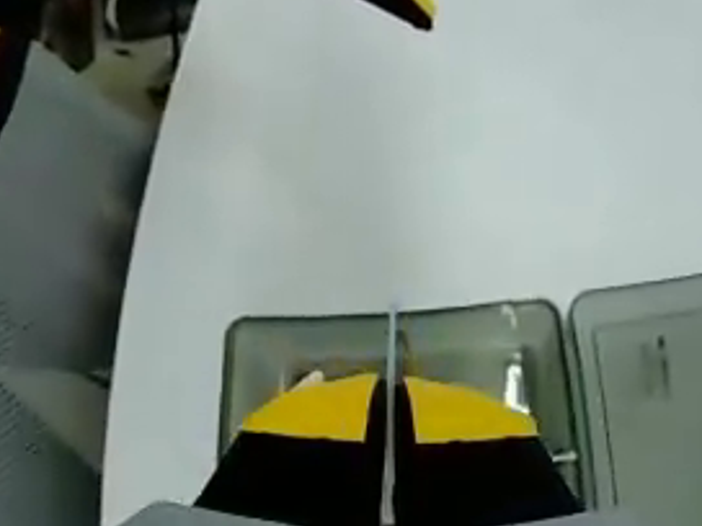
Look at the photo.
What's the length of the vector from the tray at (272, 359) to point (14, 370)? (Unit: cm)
Estimated: 14.1 cm.

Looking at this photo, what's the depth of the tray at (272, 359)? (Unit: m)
Estimated at 0.197 m.

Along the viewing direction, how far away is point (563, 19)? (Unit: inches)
Estimated at 11.0 in.

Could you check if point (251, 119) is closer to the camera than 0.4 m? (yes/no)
Yes.

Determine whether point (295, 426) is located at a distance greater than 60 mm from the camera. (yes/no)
Yes.

